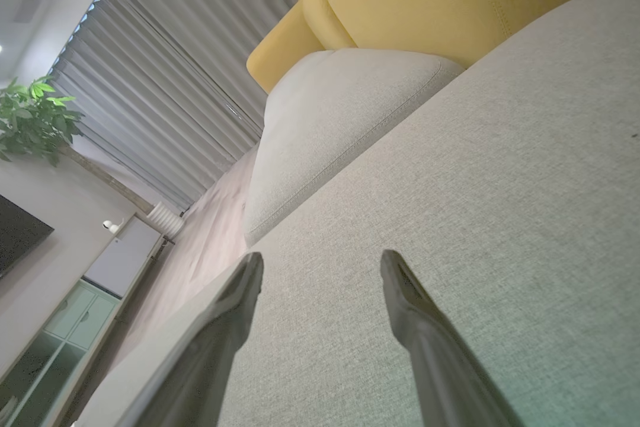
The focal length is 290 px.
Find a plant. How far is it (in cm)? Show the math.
Position in the image: (32, 118)
Opposite edges: (3, 159), (53, 96)
Size in pixels = sqrt((53 - 3)^2 + (159 - 96)^2) = 80 px
Physical size: about 70.6 cm
Depth = focal length * physical size / size in pixels = 290 * 70.6 / 80 = 255.9 cm
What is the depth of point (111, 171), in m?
3.260
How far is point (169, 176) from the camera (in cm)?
364.6
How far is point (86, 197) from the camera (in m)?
2.838
